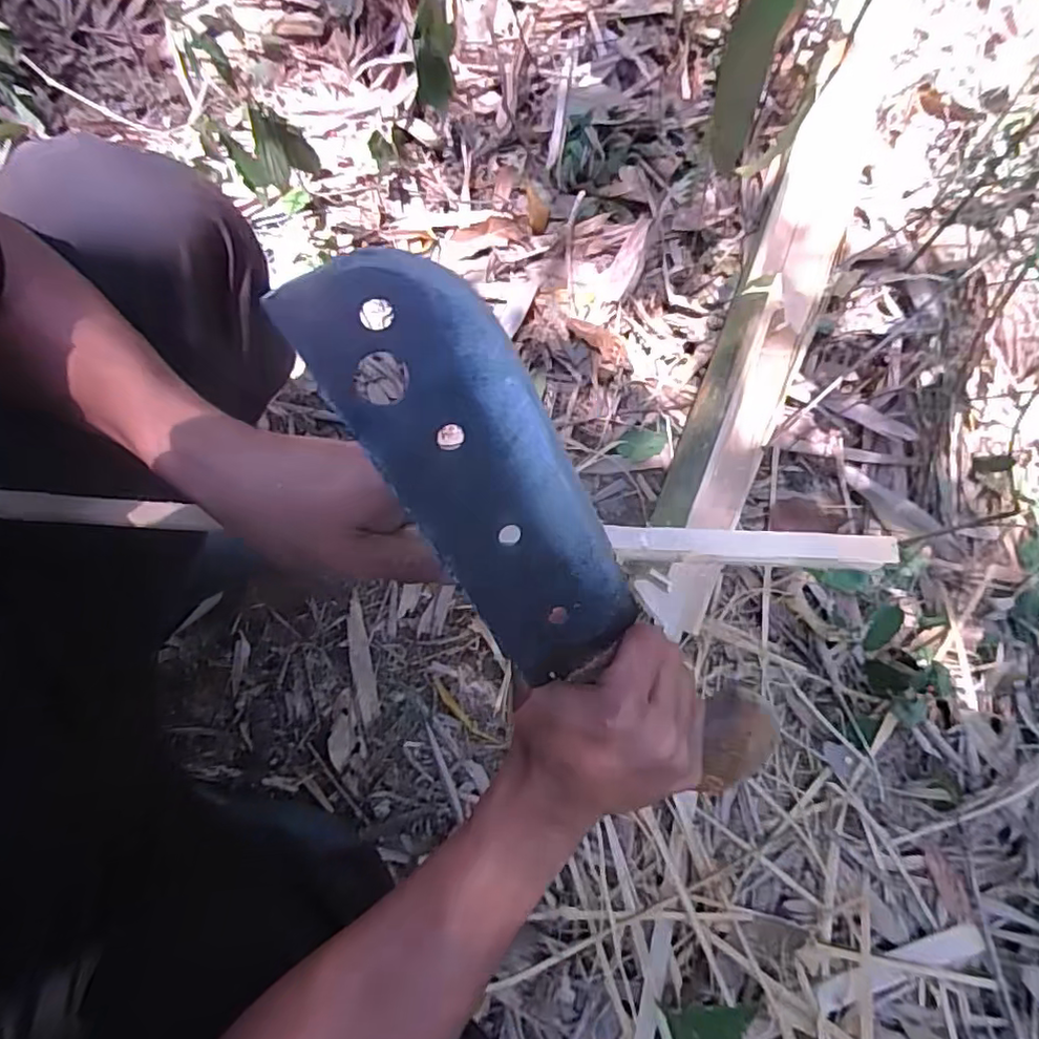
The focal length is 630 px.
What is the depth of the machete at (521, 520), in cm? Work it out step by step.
Edges: (339, 254), (712, 792)
True size ≈ 31.1 cm
Size in pixels = √((712 - 339)² + (792 - 254)²) = 655 px
Depth = focal length · true size / size in pixels = 630 · 31.1 / 655 = 29.9 cm
